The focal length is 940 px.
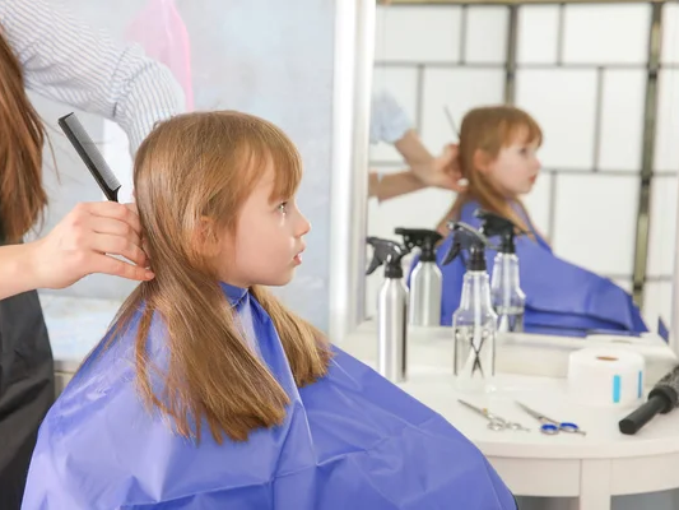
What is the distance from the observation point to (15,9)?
174 centimetres

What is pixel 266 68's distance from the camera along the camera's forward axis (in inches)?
78.1

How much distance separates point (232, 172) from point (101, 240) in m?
0.19

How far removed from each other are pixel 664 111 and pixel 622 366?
0.47m

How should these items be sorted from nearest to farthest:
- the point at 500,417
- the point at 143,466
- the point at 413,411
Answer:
1. the point at 143,466
2. the point at 413,411
3. the point at 500,417

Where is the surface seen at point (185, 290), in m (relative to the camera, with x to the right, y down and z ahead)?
(-0.20, 0.04, 1.20)

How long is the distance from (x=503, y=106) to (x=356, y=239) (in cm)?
40

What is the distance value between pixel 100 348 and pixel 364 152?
0.82 meters

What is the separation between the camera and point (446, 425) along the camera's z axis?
1.28 metres

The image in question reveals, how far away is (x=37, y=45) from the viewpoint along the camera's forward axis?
1746 mm

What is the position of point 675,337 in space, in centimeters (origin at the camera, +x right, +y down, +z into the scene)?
(63, 15, 175)

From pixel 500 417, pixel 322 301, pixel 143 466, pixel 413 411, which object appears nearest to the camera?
pixel 143 466

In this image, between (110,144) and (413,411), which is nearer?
(413,411)

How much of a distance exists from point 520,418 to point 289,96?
2.73 feet

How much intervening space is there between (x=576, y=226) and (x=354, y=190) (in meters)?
0.45

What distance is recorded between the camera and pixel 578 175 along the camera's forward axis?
1.76 m

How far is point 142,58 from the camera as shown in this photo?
1.96 metres

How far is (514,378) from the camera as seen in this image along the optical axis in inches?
72.2

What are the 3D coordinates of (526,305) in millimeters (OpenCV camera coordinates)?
(367, 99, 1847)

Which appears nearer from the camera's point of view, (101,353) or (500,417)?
(101,353)

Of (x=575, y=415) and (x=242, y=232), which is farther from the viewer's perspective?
(x=575, y=415)

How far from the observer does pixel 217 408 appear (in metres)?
1.13

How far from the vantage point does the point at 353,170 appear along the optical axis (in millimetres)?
1921
